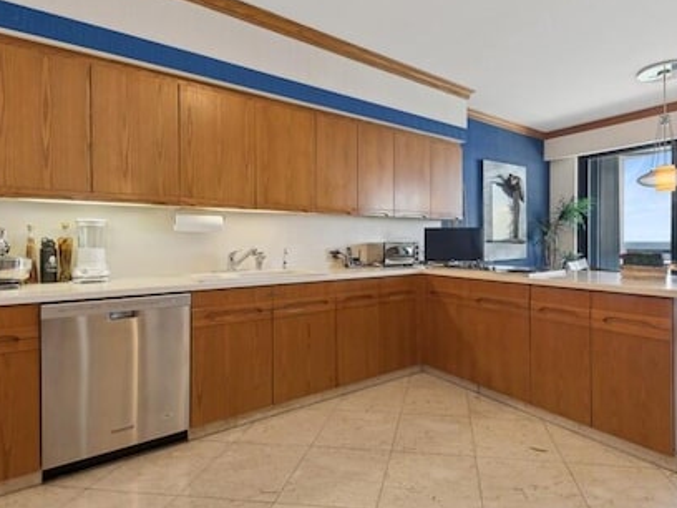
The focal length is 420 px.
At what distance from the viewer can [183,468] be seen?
7.82ft

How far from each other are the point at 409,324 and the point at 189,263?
1.81 metres

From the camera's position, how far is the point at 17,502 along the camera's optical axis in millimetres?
2195

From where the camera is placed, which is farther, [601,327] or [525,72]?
[525,72]

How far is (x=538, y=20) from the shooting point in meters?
2.96

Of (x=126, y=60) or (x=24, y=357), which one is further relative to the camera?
(x=126, y=60)

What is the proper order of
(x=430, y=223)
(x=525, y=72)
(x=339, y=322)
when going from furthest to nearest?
(x=430, y=223) → (x=525, y=72) → (x=339, y=322)

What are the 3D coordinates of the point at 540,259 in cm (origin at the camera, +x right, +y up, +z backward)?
(291, -8, -568)

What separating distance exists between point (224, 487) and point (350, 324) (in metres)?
1.46

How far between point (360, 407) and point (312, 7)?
2.88 m

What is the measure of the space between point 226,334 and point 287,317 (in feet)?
1.39

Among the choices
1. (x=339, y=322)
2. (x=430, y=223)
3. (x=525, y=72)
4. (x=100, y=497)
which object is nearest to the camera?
(x=100, y=497)

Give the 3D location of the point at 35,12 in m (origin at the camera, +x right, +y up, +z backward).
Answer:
(-1.59, 1.30, -2.56)

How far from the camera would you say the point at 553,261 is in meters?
5.67

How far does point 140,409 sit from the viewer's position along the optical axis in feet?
8.32

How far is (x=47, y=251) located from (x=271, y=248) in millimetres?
1430

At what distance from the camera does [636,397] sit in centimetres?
209

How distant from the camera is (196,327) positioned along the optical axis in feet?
8.87

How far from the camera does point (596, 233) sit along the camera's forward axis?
5590 millimetres

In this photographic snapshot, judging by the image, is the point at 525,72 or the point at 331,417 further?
the point at 525,72

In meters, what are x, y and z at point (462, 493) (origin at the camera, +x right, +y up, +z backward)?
(0.59, -1.13, -1.93)

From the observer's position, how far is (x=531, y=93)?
4.40m

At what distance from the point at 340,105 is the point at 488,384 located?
2574 mm
